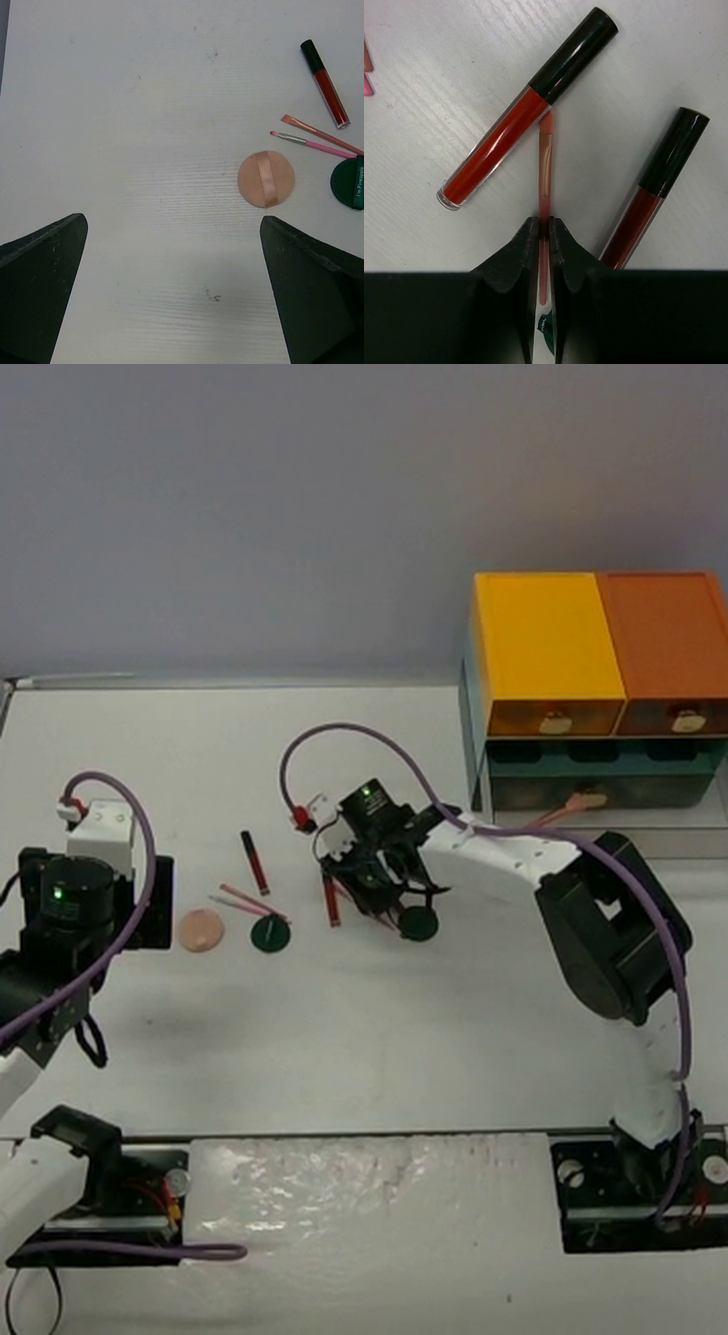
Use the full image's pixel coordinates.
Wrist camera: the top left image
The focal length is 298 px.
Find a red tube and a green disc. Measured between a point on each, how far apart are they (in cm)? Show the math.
Red tube: pixel (324, 83), depth ≈ 31.0 cm
Green disc: pixel (358, 181), depth ≈ 28.9 cm
Difference across the image ≈ 10.6 cm
Depth difference = 31.0 − 28.9 = 2.1 cm
Straight-line distance = √(difference across the image² + depth difference²) = √(10.6² + 2.1²) = 10.8 cm
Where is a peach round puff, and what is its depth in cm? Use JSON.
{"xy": [266, 178], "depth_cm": 30.3}
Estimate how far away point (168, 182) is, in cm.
33.1
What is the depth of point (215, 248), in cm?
31.1
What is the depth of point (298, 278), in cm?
10.1
